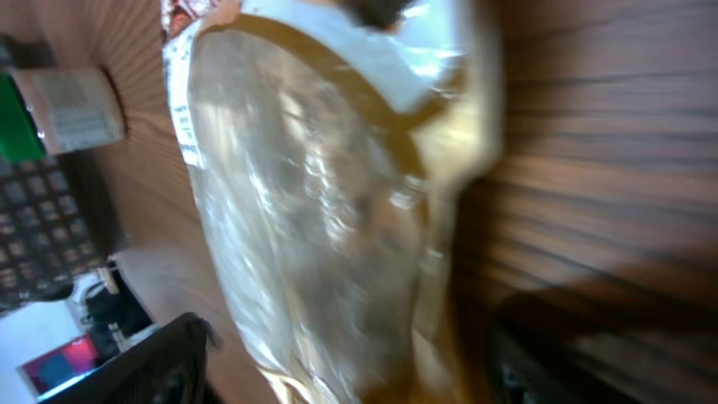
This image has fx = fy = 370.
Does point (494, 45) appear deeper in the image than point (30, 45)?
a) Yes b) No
b)
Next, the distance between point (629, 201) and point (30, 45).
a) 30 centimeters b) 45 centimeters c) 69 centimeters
c)
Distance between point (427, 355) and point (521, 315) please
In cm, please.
3 centimeters.
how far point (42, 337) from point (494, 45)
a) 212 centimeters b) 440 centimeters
b)
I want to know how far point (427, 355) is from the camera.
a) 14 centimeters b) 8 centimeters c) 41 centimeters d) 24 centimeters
b)
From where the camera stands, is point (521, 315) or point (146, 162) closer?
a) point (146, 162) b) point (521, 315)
b)
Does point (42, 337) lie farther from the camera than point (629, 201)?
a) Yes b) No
a)
